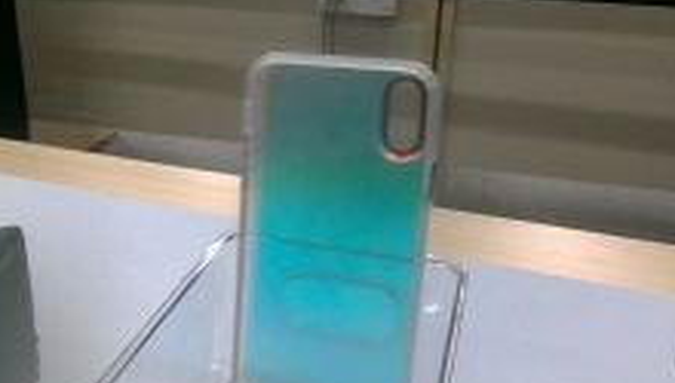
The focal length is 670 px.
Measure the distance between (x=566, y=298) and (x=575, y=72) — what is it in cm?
117.6

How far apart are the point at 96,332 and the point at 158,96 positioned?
56.23 inches

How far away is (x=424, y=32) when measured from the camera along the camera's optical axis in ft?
4.847

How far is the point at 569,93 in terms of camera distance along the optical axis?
1458 millimetres

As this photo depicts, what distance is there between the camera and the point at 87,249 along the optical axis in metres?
0.394

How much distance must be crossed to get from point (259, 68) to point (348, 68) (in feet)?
0.111

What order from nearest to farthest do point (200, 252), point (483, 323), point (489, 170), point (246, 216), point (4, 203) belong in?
1. point (246, 216)
2. point (483, 323)
3. point (200, 252)
4. point (4, 203)
5. point (489, 170)

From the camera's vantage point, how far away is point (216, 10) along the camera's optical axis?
154.3cm

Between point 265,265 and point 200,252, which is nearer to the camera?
point 265,265

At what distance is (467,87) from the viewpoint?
4.943ft

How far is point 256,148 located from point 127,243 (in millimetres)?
180

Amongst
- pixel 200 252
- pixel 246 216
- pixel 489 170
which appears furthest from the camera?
pixel 489 170

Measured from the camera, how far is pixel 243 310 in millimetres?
281

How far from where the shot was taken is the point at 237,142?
5.508ft

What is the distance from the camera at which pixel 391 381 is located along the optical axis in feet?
0.927

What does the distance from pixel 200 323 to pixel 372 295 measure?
2.73 inches

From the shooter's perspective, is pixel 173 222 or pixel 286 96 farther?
pixel 173 222

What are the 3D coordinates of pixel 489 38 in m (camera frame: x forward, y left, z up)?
(1.451, -0.321, 0.327)

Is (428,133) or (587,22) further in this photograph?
(587,22)

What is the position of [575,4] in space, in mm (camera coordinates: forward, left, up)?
(1381, -477, 377)

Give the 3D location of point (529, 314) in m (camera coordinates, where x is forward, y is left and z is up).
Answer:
(0.351, -0.099, -0.064)

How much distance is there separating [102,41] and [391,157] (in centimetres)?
156.7

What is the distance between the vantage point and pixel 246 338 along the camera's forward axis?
0.938 feet
